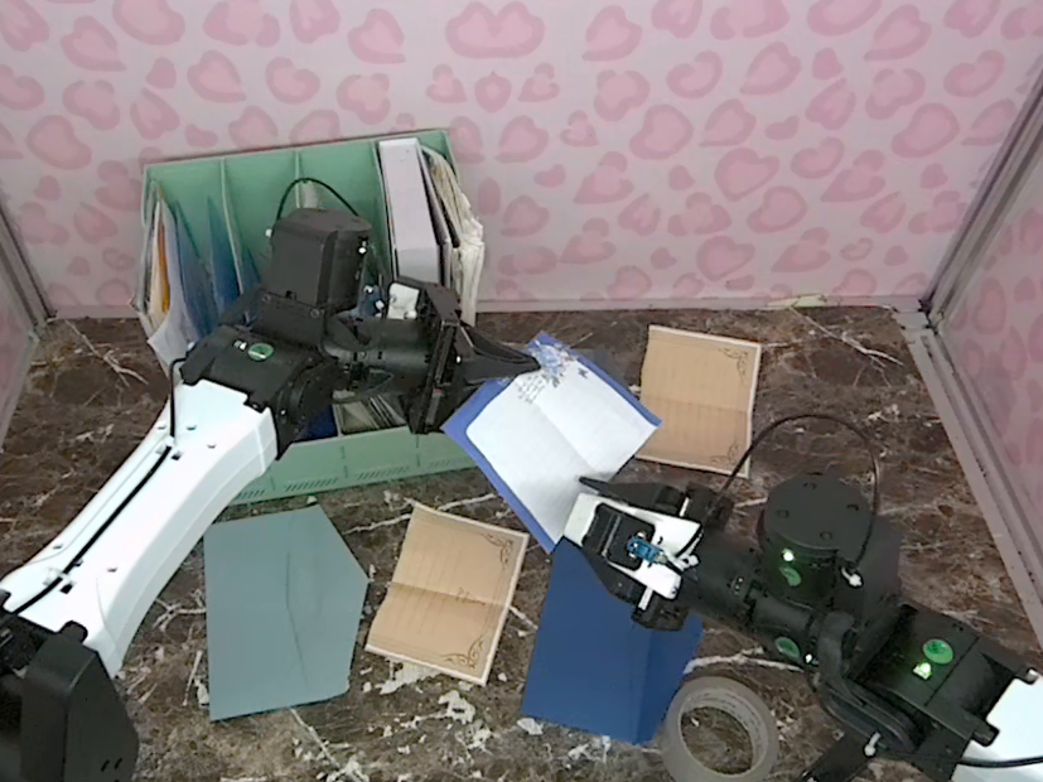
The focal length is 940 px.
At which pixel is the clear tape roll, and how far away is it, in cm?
(716, 739), 87.9 cm
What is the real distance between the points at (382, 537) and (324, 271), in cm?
46.2
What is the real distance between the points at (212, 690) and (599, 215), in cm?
70.3
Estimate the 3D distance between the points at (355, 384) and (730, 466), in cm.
56.5
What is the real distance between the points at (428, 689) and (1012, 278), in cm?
84.2
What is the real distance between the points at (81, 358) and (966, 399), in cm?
111.8
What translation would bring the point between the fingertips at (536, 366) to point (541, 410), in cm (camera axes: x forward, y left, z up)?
-1.7, -0.2, -3.4
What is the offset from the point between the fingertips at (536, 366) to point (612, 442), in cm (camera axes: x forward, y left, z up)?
0.0, -6.0, -6.0
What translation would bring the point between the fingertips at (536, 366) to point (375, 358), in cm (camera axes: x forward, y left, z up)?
-7.0, 12.2, 0.4
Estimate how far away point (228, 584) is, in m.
0.979
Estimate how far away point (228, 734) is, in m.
0.886
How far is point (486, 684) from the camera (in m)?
0.904
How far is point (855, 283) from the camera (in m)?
1.254
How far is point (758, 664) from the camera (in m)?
0.927
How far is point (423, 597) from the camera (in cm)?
96.4
